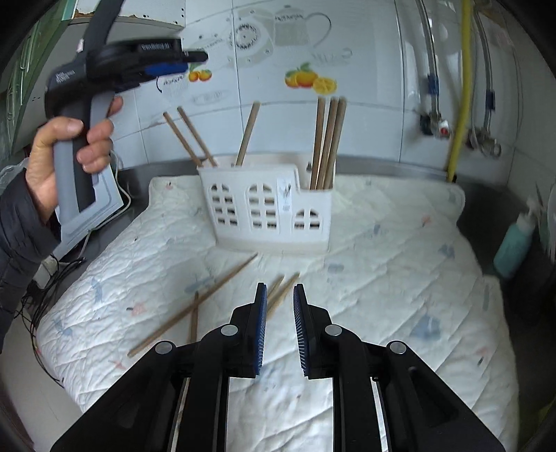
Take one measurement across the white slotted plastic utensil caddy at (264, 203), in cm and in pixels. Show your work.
Physical span: about 15.2 cm
Edges: (264, 153), (264, 250)
Span in the image = 250 - 153 = 97 px
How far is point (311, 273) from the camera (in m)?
0.30
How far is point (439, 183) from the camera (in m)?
0.33
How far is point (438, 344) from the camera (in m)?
0.17
